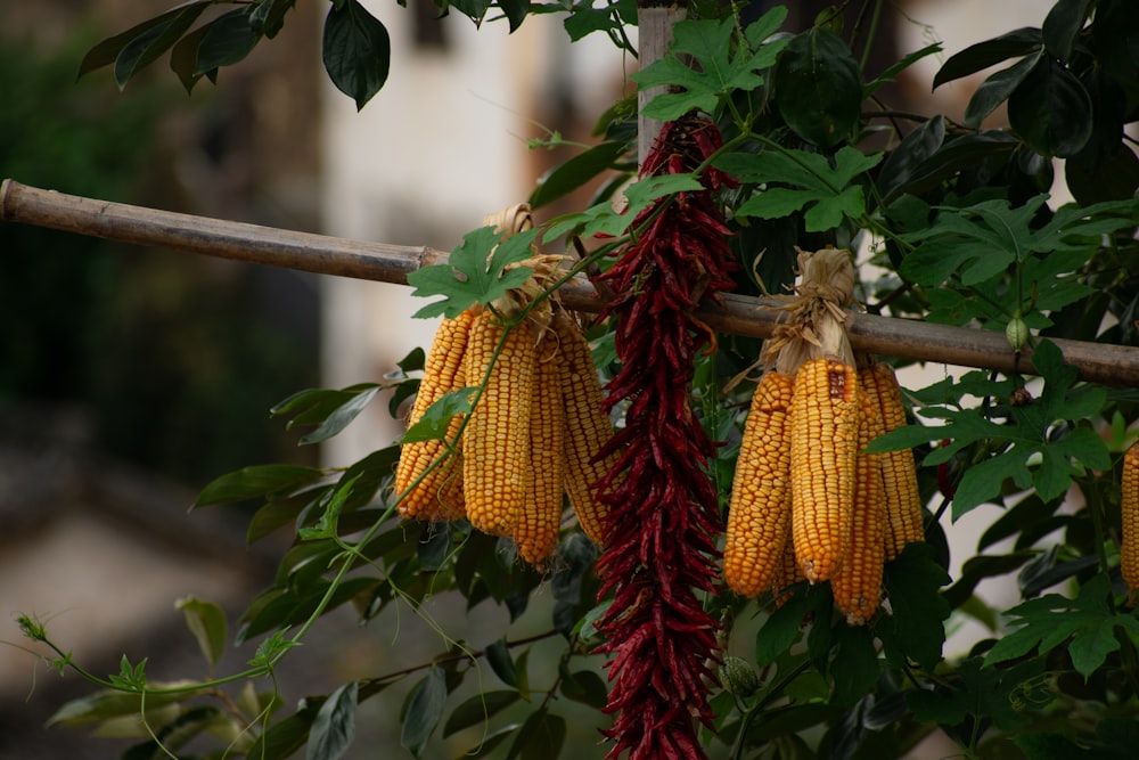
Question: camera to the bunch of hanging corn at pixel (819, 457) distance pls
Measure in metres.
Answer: 1.47 m

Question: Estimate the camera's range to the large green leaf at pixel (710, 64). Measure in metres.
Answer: 1.51 m

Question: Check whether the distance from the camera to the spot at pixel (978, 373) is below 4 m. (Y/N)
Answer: Y

